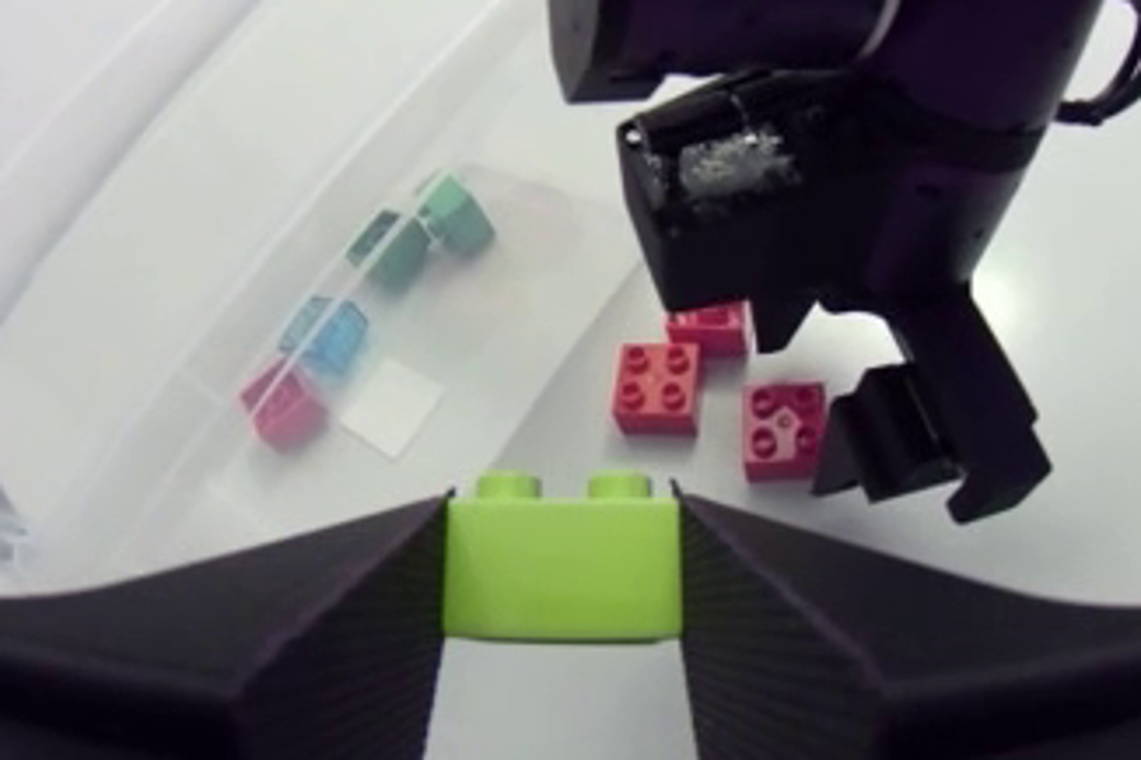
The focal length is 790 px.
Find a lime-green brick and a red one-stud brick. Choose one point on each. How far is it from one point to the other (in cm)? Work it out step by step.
Lime-green brick: at (558, 562), depth ≈ 10.2 cm
Red one-stud brick: at (656, 365), depth ≈ 31.0 cm
Gap in the image plane ≈ 4.0 cm
Depth gap = 31.0 - 10.2 = 20.8 cm
Total distance = √(gap in the image plane² + depth gap²) = √(4.0² + 20.8²) = 21.2 cm
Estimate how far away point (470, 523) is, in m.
0.10
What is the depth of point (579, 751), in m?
0.25
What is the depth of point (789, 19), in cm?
12.1
